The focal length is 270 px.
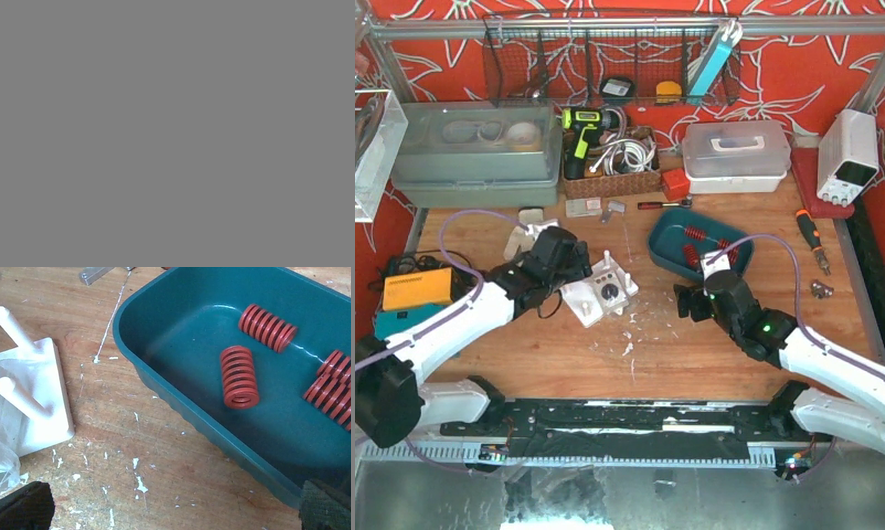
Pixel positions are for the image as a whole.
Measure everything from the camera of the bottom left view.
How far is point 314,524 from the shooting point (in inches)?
3.34

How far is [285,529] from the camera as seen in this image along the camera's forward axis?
0.194 m

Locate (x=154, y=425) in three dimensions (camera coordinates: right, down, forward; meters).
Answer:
(-0.019, 0.025, 0.243)

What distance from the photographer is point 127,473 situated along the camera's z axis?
223mm

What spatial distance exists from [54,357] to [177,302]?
0.456 ft

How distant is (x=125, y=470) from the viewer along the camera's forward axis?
224 millimetres

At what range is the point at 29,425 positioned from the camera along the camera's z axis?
0.766ft

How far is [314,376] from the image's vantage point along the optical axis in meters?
0.254

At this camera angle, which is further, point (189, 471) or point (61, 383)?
point (61, 383)

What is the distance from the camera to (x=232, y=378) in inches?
8.97

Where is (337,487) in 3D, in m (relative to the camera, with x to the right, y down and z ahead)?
(0.127, 0.069, 0.205)

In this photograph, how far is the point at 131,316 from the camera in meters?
0.236

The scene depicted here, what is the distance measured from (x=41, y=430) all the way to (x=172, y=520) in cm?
13.6

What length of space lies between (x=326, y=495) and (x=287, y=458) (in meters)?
0.149

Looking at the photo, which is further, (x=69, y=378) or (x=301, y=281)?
(x=69, y=378)

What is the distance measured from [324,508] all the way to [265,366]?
20.1cm

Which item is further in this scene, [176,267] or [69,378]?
[69,378]
